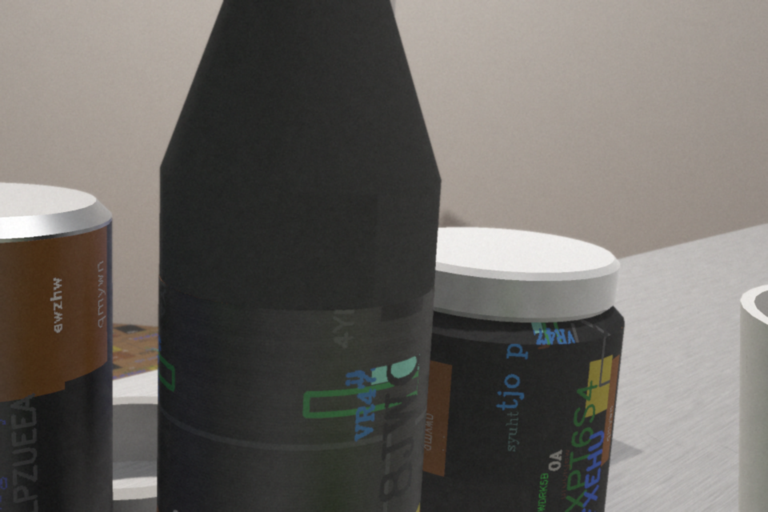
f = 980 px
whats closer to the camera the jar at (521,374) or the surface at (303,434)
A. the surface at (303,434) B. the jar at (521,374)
A
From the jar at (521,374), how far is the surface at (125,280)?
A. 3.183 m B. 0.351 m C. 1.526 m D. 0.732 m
A
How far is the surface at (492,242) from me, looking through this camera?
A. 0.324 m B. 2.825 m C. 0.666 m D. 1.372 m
A
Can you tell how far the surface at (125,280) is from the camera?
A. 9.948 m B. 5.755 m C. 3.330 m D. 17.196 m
C
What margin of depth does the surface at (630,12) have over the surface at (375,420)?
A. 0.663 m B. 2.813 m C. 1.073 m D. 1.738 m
B
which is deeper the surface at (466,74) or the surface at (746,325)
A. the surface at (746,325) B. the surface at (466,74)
B
